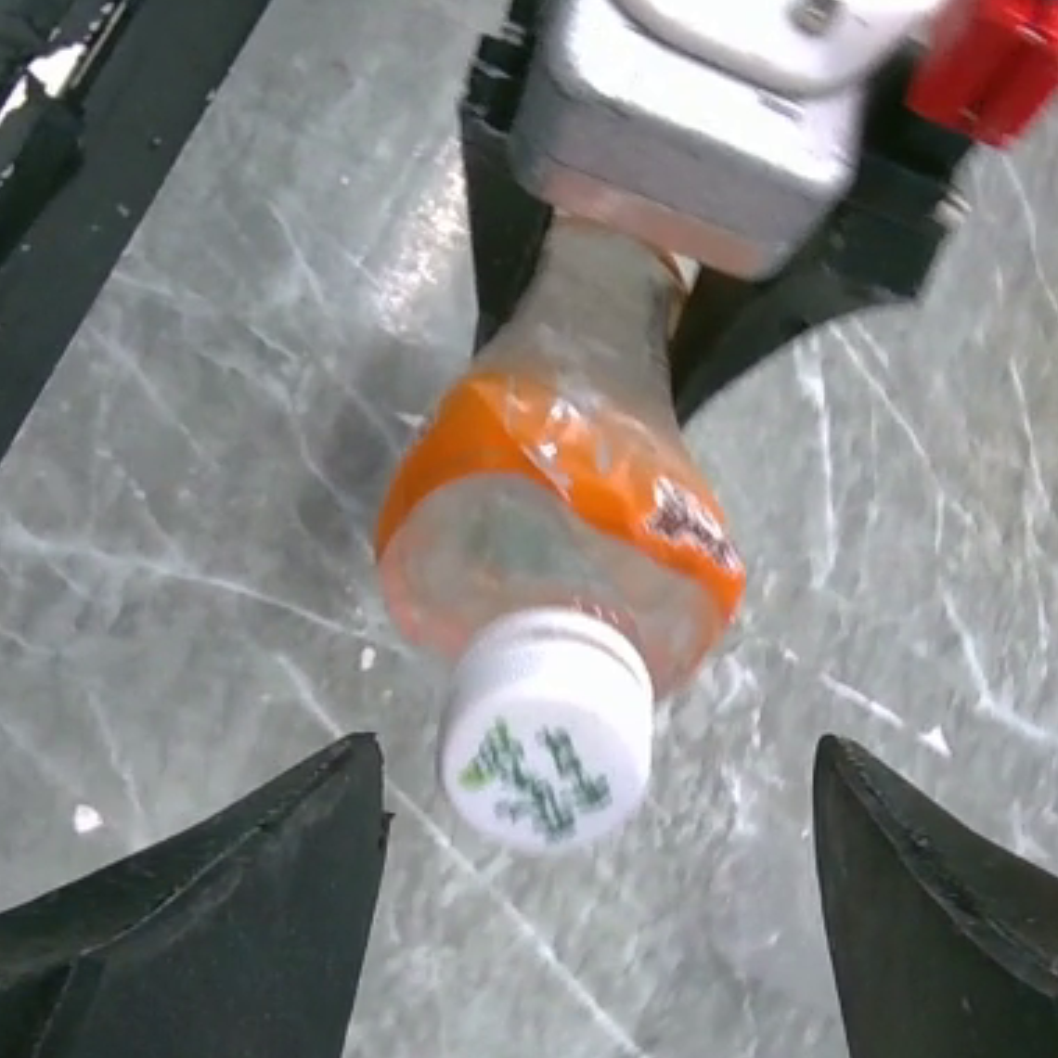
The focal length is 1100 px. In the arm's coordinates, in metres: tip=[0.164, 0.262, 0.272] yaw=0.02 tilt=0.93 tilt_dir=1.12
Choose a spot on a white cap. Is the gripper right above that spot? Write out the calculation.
White cap: at (547, 725)
Going straight down, the gripper lands at: (590, 762)
Error right in the picture ≈ -0.004 m
Error up in the picture ≈ 0.005 m
Picture right, in the arm's axes = (cos(yaw), sin(yaw)) = (cos(0.02), sin(0.02)) = (1.000, 0.020)
Picture up, in the arm's axes = (-sin(yaw), cos(yaw)) = (-0.020, 1.000)
Move = error right * picture right + error up * picture up = -0.004 * (1.000, 0.020) + 0.005 * (-0.020, 1.000) = (-0.004, 0.005) m
Goal = tip + move = (0.164, 0.262) + (-0.004, 0.005) = (0.160, 0.267) m
Distance to move = sqrt((-0.004)^2 + 0.005^2) = 0.006 m
Lined up (within 0.02 m)? 0.006 < 0.02, so yes
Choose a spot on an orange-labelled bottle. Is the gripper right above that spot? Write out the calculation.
Orange-labelled bottle: at (561, 558)
Going straight down, the gripper lands at: (590, 762)
Error right in the picture ≈ 0.013 m, ignoring height (the point only appears left of the landing spot because of the viewpoint)
Error up in the picture ≈ 0.028 m
Picture right, in the arm's axes = (cos(yaw), sin(yaw)) = (cos(0.02), sin(0.02)) = (1.000, 0.020)
Picture up, in the arm's axes = (-sin(yaw), cos(yaw)) = (-0.020, 1.000)
Move = error right * picture right + error up * picture up = 0.013 * (1.000, 0.020) + 0.028 * (-0.020, 1.000) = (0.012, 0.028) m
Goal = tip + move = (0.164, 0.262) + (0.012, 0.028) = (0.176, 0.290) m
Distance to move = sqrt(0.012^2 + 0.028^2) = 0.030 m
Lined up (within 0.02 m)? 0.030 >= 0.02, so no
